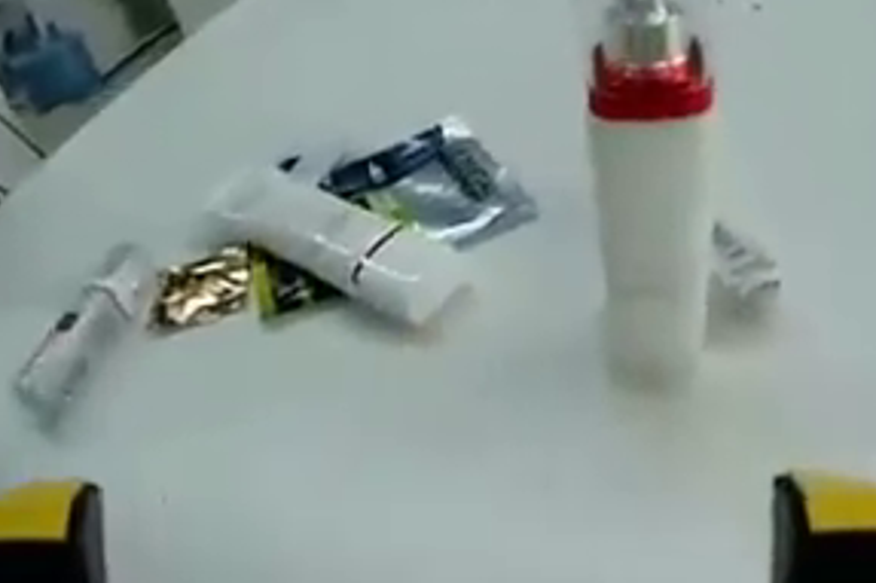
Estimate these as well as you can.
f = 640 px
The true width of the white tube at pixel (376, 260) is 4.1 centimeters.
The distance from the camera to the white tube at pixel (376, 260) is 29.8 centimeters.
